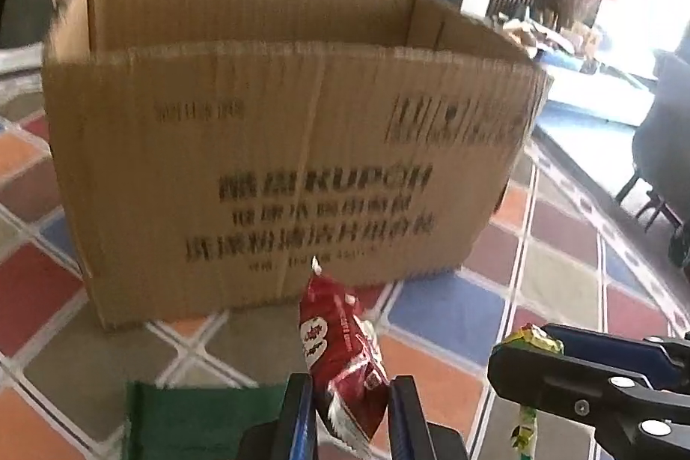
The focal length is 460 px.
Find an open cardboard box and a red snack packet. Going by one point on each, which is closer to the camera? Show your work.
Open cardboard box: pixel (281, 153), depth ≈ 18.1 cm
Red snack packet: pixel (342, 361), depth ≈ 11.9 cm
Depths: 11.9 < 18.1
Answer: red snack packet
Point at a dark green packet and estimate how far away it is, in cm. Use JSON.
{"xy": [191, 429], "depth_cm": 18.9}
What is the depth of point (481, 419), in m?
0.234
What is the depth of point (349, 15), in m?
0.283
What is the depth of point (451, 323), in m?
0.278
